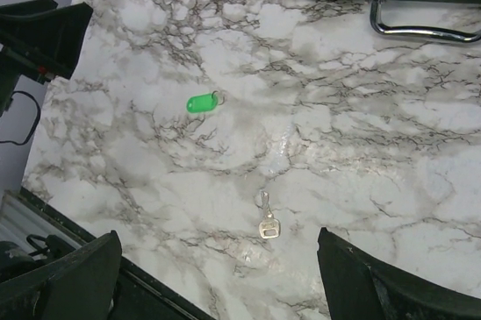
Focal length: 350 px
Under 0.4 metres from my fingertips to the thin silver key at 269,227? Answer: Yes
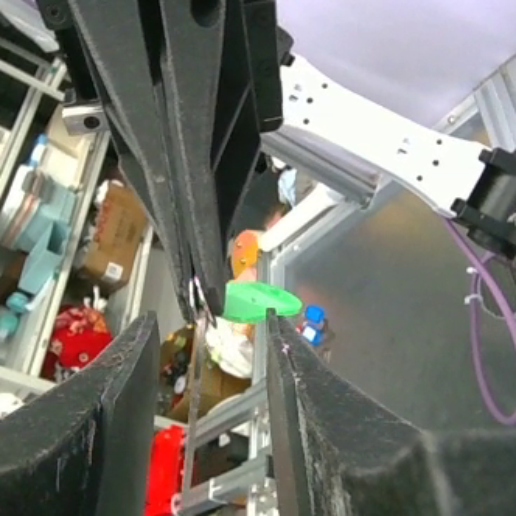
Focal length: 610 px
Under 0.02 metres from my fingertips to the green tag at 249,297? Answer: No
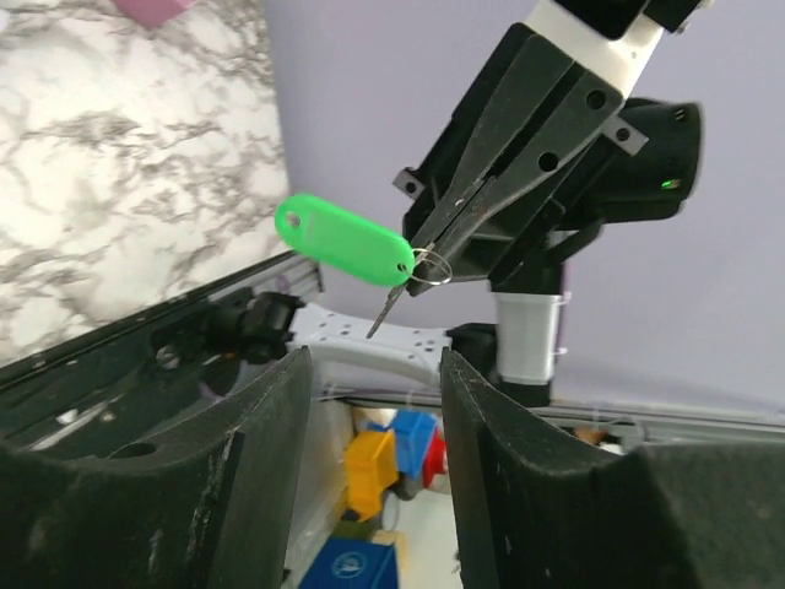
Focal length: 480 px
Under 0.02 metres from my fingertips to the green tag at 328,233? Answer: No
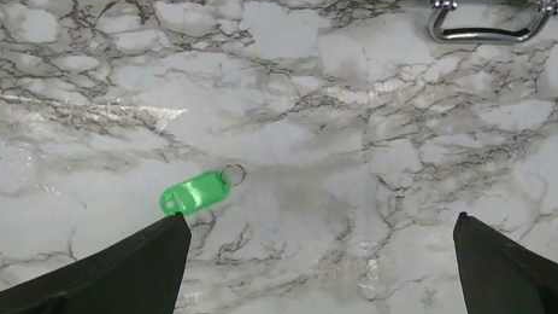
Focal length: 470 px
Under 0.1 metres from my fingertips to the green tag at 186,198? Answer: No
